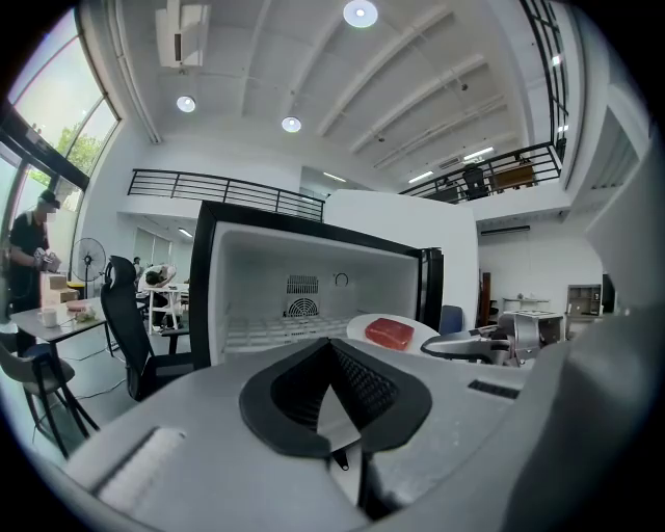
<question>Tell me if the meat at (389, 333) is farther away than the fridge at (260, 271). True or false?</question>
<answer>False.</answer>
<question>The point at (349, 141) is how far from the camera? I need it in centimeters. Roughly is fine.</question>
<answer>456 centimeters.</answer>
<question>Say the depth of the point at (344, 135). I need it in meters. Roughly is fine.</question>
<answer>4.30 meters.</answer>
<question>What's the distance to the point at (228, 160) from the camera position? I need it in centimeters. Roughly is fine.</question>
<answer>317 centimeters.</answer>
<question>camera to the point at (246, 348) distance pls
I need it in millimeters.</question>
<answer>183 millimeters.</answer>
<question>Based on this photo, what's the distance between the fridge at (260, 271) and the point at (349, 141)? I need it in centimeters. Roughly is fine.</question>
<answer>602 centimeters.</answer>
